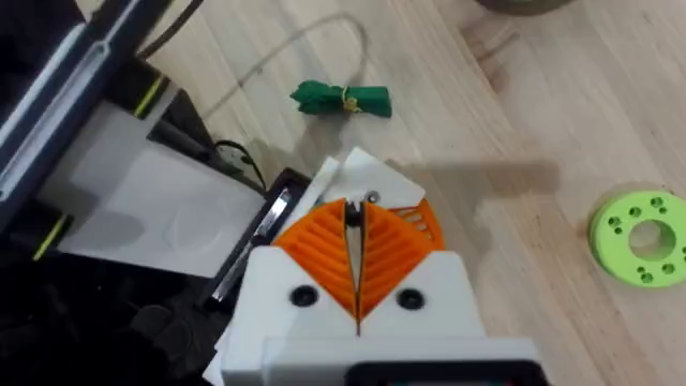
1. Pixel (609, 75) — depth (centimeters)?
36.7 cm
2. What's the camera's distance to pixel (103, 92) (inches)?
5.3 in
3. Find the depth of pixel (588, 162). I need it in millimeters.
374 mm
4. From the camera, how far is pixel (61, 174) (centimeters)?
14.7 cm
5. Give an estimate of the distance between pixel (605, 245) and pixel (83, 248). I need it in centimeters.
39.6 cm
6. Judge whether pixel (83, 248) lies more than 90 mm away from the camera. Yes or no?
yes
